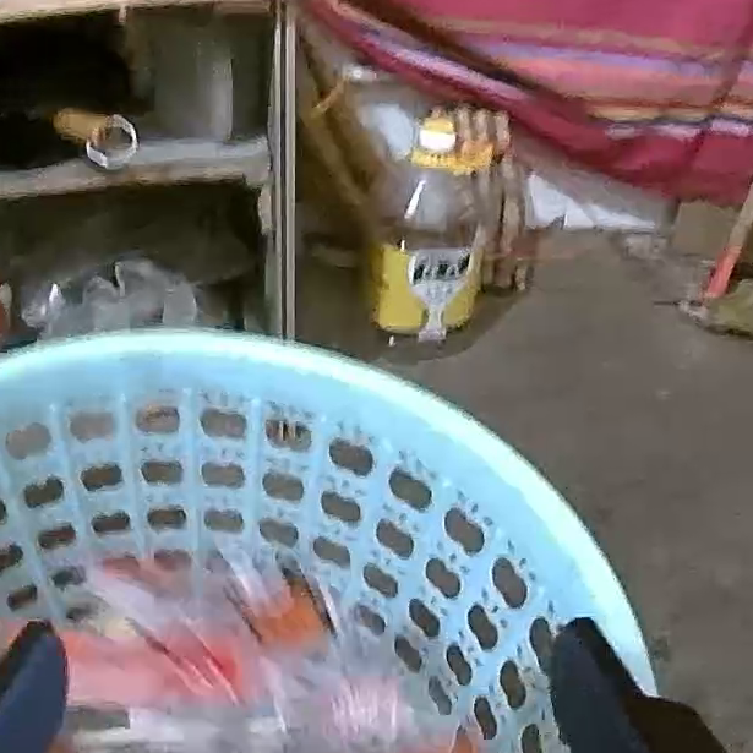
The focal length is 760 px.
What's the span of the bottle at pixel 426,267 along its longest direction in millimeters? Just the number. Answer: 318
